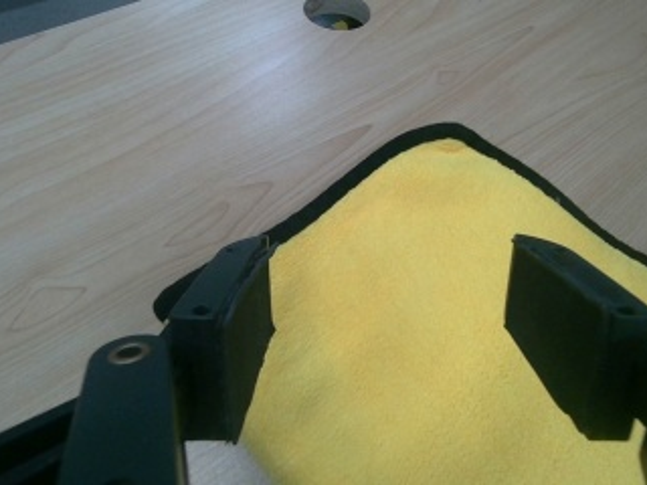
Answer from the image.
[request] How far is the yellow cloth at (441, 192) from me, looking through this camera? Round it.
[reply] 22 centimeters.
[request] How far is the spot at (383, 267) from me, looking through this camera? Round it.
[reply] 20 centimeters.
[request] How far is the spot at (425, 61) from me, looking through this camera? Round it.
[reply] 29 centimeters.
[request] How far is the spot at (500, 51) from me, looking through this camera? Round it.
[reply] 31 centimeters.
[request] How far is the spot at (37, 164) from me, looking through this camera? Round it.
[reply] 23 centimeters.
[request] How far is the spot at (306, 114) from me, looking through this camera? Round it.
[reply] 26 centimeters.
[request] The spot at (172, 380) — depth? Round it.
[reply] 7 centimeters.
